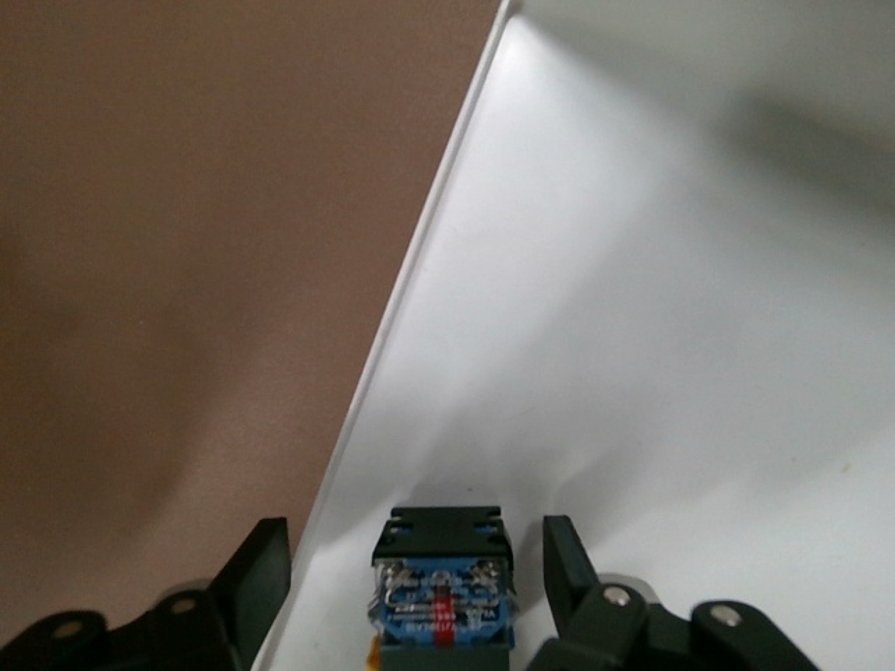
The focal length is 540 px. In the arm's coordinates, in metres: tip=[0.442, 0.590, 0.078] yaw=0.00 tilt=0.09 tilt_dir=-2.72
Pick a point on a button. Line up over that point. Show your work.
Button: pixel (444, 619)
Where the gripper would land: (415, 534)
Error right in the picture ≈ 0.010 m
Error up in the picture ≈ -0.013 m
Picture right, in the arm's axes = (cos(yaw), sin(yaw)) = (cos(0.00), sin(0.00)) = (1.000, 0.000)
Picture up, in the arm's axes = (-sin(yaw), cos(yaw)) = (0.000, 1.000)
Move = error right * picture right + error up * picture up = 0.010 * (1.000, 0.000) + (-0.013) * (0.000, 1.000) = (0.010, -0.013) m
Target = tip + move = (0.442, 0.590) + (0.010, -0.013) = (0.452, 0.577) m
Length of the move = sqrt(0.010^2 + (-0.013)^2) = 0.016 m
Lined up before moving (within 0.02 m)? 0.016 < 0.02, so yes
